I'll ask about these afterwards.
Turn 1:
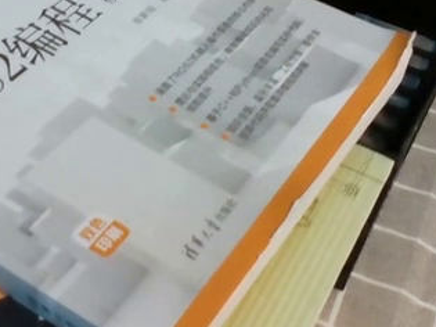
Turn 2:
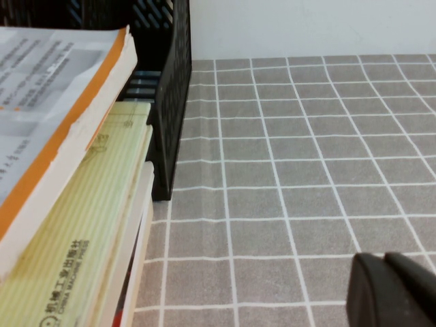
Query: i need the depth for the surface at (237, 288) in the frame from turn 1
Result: Approximately 258 millimetres.
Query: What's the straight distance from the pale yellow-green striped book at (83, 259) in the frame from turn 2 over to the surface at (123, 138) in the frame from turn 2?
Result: About 90 millimetres apart.
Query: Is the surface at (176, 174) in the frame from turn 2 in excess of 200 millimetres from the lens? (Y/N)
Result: Y
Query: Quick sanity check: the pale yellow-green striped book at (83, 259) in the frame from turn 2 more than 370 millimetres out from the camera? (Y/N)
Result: N
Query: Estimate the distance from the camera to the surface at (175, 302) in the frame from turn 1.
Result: 249 millimetres or so.
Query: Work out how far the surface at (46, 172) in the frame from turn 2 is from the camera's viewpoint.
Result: I'd estimate 177 millimetres.
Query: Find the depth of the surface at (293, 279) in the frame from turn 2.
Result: Estimated at 303 millimetres.
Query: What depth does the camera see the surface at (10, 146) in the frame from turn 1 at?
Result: Somewhere near 281 millimetres.
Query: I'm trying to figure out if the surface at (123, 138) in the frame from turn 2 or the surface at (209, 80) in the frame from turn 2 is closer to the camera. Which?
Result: The closer one is the surface at (123, 138) in the frame from turn 2.
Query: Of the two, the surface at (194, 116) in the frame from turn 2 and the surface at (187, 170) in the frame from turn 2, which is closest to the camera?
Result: The closer one is the surface at (187, 170) in the frame from turn 2.
